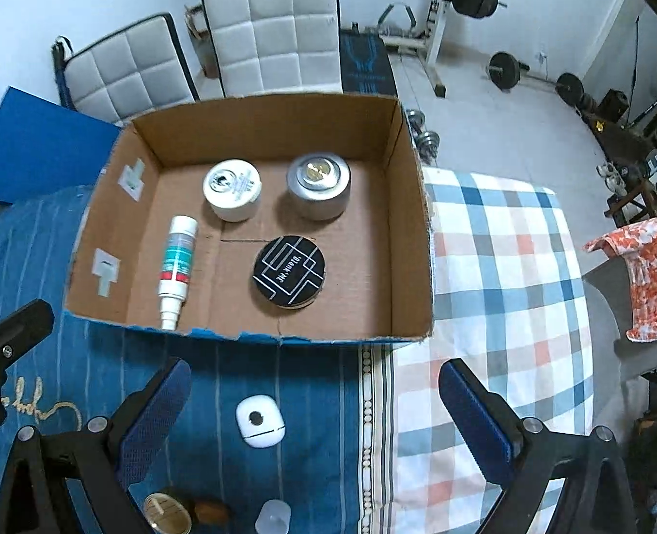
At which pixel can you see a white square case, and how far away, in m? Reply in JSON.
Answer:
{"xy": [260, 422], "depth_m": 0.252}

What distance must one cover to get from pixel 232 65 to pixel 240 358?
86.5 centimetres

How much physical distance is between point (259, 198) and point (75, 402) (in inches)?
14.38

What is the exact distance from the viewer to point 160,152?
0.333 m

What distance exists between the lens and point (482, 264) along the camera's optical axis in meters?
0.320

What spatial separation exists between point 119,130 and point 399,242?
845 millimetres

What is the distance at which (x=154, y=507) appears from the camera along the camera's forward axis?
20.0 cm

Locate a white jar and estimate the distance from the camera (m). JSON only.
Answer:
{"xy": [232, 189], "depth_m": 0.308}

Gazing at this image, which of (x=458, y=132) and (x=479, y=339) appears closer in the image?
(x=479, y=339)

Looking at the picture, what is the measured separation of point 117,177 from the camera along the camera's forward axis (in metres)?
0.271

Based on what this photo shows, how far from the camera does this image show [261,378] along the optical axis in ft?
0.924

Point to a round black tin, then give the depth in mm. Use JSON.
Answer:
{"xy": [289, 272], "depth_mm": 286}

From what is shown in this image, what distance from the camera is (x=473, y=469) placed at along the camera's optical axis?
245 millimetres

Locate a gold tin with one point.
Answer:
[167,514]

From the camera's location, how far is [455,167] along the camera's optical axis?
122.7 centimetres

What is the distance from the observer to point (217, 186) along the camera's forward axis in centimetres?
30.8

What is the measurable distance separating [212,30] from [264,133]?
0.642 meters

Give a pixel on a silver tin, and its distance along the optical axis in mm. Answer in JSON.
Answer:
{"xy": [319, 186], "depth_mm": 292}

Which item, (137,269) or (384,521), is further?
(137,269)

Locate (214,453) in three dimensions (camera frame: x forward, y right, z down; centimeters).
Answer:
(25.2, -11.7, 19.5)

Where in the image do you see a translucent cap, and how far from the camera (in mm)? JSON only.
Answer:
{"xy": [273, 519], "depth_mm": 200}

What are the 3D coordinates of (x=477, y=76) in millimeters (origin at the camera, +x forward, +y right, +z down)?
(1537, 1026, -1291)

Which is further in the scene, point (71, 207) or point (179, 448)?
point (71, 207)
